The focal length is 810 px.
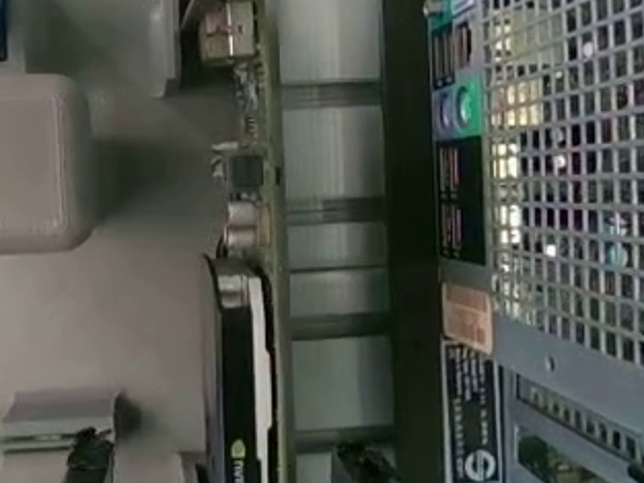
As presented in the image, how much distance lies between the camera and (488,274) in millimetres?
235

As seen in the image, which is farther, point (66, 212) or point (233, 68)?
point (233, 68)

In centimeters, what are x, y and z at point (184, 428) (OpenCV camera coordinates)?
(-4.7, 6.3, 27.2)

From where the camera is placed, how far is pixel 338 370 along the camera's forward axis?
28.5cm

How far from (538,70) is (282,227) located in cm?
7.2

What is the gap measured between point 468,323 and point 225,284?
0.277ft

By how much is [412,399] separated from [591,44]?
5.35 inches

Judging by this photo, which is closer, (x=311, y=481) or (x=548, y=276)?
(x=548, y=276)

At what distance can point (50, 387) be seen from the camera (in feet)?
0.859

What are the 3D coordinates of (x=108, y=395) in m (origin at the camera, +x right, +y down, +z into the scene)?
(-0.072, 0.052, 0.266)

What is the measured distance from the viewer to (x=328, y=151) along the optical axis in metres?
0.280

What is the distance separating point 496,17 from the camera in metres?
0.219

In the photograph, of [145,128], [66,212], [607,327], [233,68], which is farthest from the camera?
[145,128]

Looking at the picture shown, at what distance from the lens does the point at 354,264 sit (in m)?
0.284

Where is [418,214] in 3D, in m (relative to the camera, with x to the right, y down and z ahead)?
(0.030, -0.009, 0.268)

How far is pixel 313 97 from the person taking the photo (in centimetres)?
27.8

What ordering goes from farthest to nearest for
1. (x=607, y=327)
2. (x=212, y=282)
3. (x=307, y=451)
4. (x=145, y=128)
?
(x=307, y=451)
(x=145, y=128)
(x=212, y=282)
(x=607, y=327)

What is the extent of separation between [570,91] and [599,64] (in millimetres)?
12

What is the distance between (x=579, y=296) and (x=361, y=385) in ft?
0.373

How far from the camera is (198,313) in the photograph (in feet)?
0.887

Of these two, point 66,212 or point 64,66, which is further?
point 64,66

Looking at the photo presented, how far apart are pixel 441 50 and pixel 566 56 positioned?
75 millimetres

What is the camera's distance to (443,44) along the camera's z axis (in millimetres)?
254
